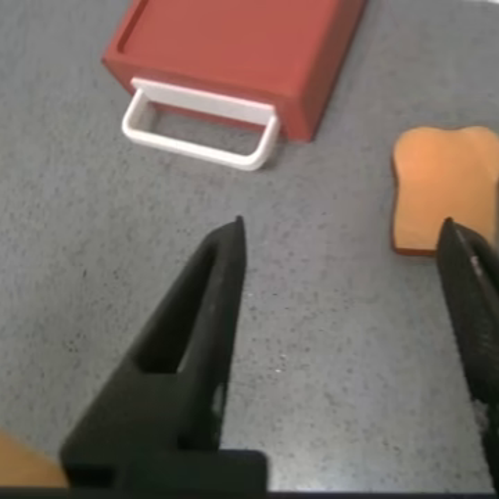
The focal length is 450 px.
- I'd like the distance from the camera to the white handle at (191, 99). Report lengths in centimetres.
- approximately 41.4 cm
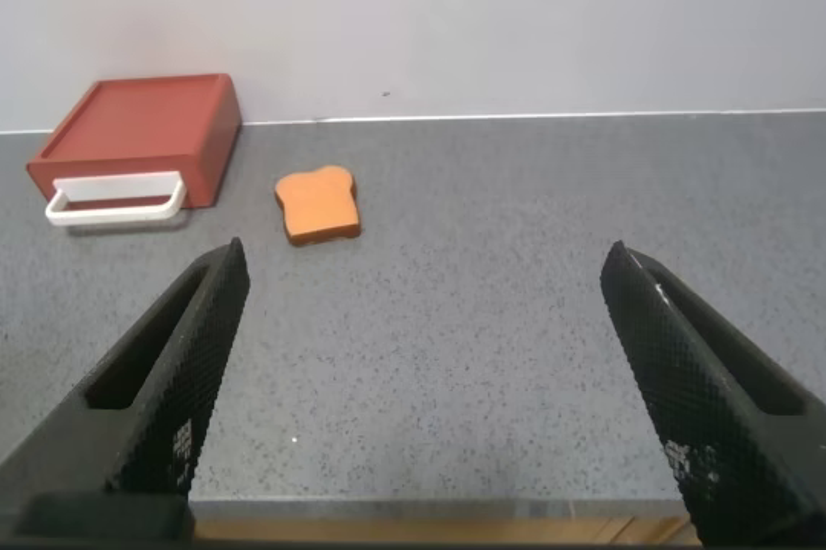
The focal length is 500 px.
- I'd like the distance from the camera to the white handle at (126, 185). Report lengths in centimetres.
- approximately 57.7 cm
